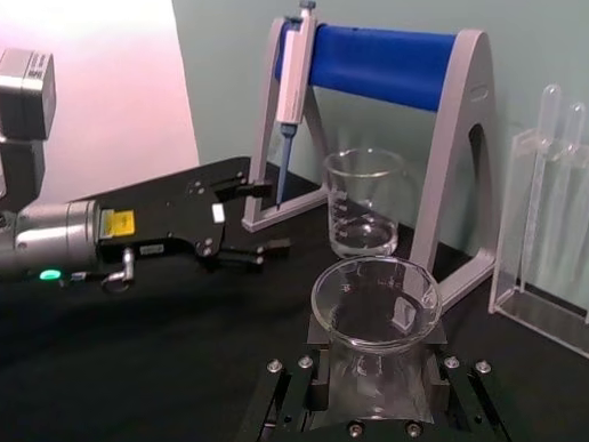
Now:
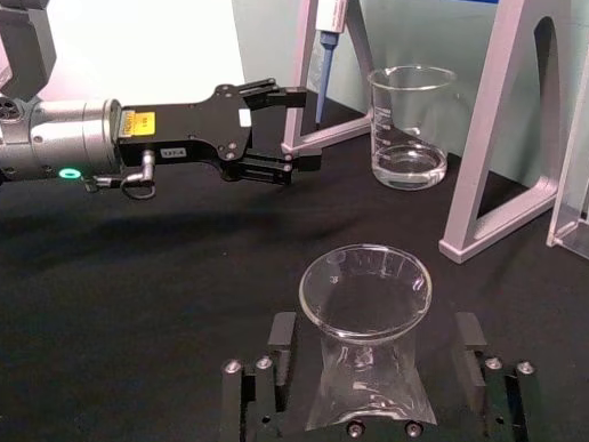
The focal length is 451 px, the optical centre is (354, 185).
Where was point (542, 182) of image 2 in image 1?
[482, 252]
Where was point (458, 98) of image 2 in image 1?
[405, 176]
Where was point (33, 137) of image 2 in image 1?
[18, 244]
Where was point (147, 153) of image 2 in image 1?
[128, 252]
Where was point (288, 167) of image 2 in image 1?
[260, 259]
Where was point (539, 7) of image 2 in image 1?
[471, 116]
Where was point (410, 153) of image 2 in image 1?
[364, 227]
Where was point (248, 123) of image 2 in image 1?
[221, 219]
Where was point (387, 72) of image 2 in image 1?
[341, 155]
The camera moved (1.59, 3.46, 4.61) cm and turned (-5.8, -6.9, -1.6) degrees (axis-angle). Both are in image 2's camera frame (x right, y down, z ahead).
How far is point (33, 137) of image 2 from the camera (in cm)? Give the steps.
In image 1: (18, 244)
Lens distortion: small
With the camera's turn undone = (18, 244) rotated by (5.8, 6.9, 1.6) degrees = (97, 187)
Shift in x = 97 − 33 = 64 px
Pixels from centre = 97 − 354 = -257 px
Depth = (focal length × move right − pixels from centre × move ahead) ÷ shift = (451 × 1.59 − (-257) × 4.61) ÷ 64 = (717.09 − (-1184.77)) ÷ 64 = 1901.86 ÷ 64 = 29.7 cm
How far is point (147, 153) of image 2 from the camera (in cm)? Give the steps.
In image 1: (128, 252)
Lens distortion: small
With the camera's turn undone = (128, 252) rotated by (5.8, 6.9, 1.6) degrees = (193, 198)
Shift in x = 193 − 147 = 46 px
Pixels from centre = 193 − 354 = -161 px
Depth = (focal length × move right − pixels from centre × move ahead) ÷ shift = (451 × 1.59 − (-161) × 4.61) ÷ 46 = (717.09 − (-742.21)) ÷ 46 = 1459.3 ÷ 46 = 31.7 cm
